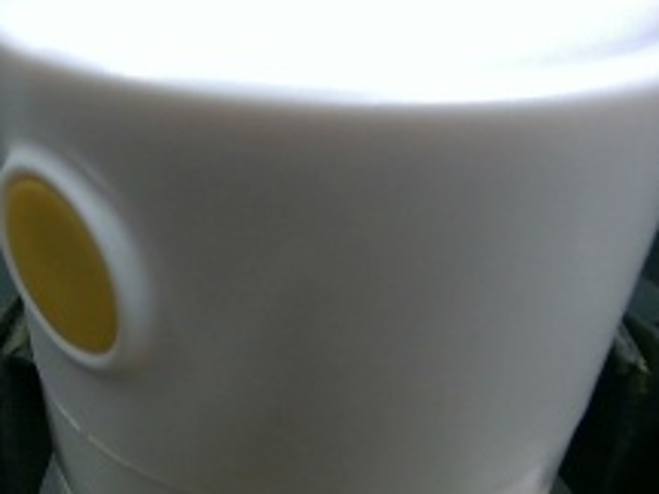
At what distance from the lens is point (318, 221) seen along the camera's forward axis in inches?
1.81

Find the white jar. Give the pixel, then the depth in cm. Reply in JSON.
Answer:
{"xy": [346, 242], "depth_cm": 4.7}

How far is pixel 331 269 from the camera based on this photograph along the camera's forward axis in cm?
4.8

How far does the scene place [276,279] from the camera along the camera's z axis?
1.90 inches

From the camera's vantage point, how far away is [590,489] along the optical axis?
88 millimetres

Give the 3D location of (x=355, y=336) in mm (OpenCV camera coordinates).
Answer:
(2, 7, 51)

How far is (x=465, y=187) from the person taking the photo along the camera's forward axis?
0.153 feet

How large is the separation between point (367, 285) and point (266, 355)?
10 millimetres

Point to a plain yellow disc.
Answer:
[59,263]

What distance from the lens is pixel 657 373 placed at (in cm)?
8.0

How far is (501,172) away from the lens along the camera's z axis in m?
0.047

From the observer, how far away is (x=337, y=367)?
5.3 cm

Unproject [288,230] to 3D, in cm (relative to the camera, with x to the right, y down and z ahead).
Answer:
(-0.3, -0.1, 4.6)
